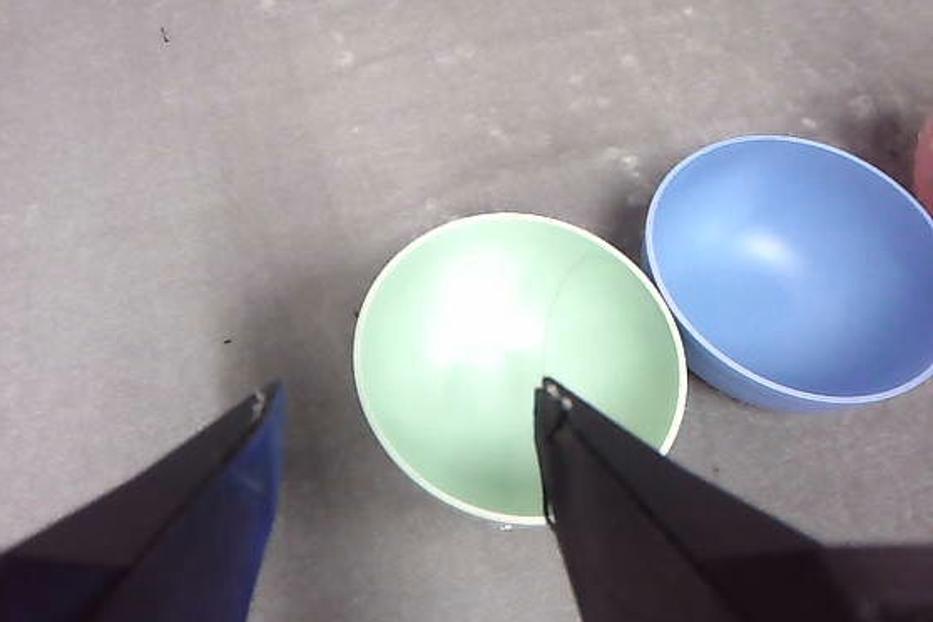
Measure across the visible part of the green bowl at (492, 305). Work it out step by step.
Actual size ≈ 14.4 cm
Edge pixels: (379, 439), (648, 282)
Size in pixels = √((648 - 379)² + (439 - 282)²) = 311 px
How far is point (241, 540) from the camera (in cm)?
10.6
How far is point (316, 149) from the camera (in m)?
0.496
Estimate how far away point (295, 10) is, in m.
0.559
